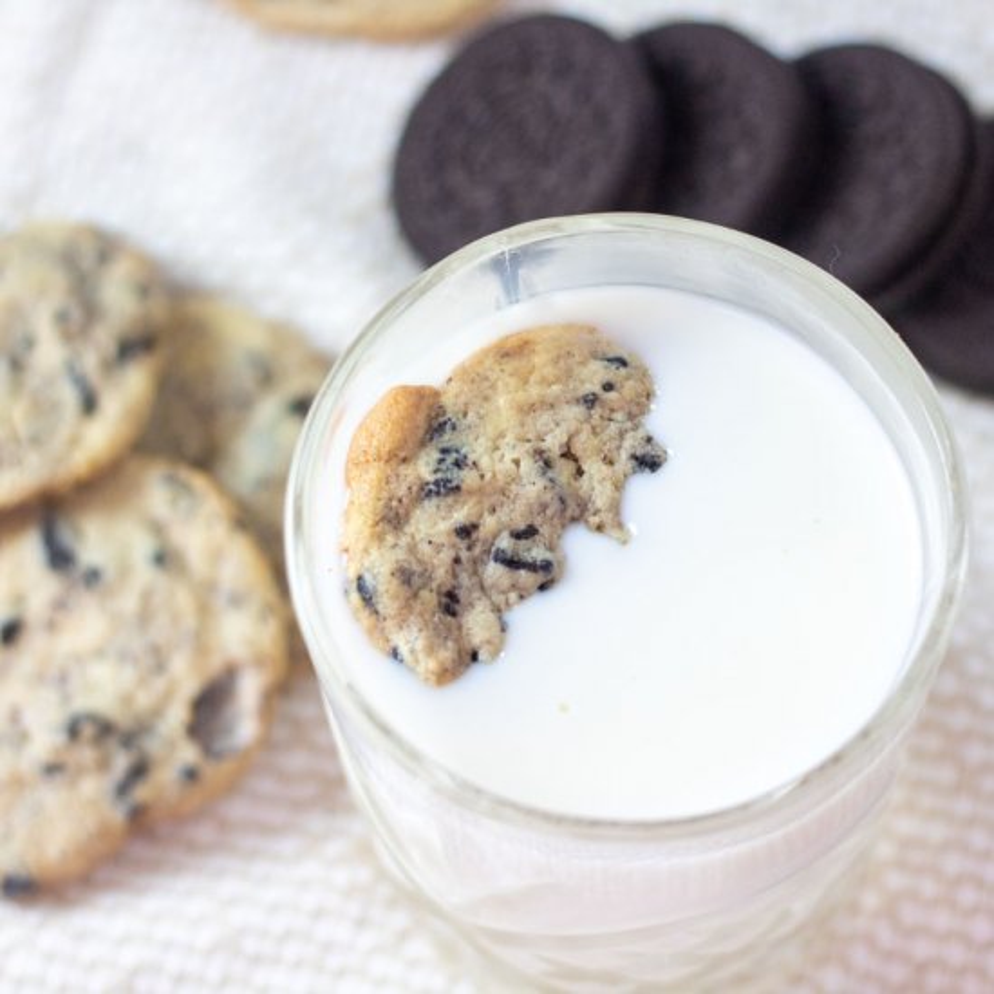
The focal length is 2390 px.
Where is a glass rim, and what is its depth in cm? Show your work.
Pixel: (626, 826)
Edge pixels: (290, 512), (962, 572)
Span in the image = √((962 − 290)² + (572 − 512)²) = 675 px
Real span ≈ 7.5 cm
Distance = focal length × real span / span in the image = 2390 × 7.5 / 675 = 26.6 cm
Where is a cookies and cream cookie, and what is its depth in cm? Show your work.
Pixel: (488, 488)
Edge pixels: (369, 633), (611, 344)
Span in the image = √((611 − 369)² + (633 − 344)²) = 377 px
Real span ≈ 4.4 cm
Distance = focal length × real span / span in the image = 2390 × 4.4 / 377 = 27.9 cm
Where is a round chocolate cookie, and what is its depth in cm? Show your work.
Pixel: (526, 134)
Edge pixels: (394, 199), (647, 75)
Span in the image = √((647 − 394)² + (199 − 75)²) = 282 px
Real span ≈ 4.7 cm
Distance = focal length × real span / span in the image = 2390 × 4.7 / 282 = 39.8 cm
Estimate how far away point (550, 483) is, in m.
0.278
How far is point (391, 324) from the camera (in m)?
0.287
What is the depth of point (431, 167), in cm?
40.5
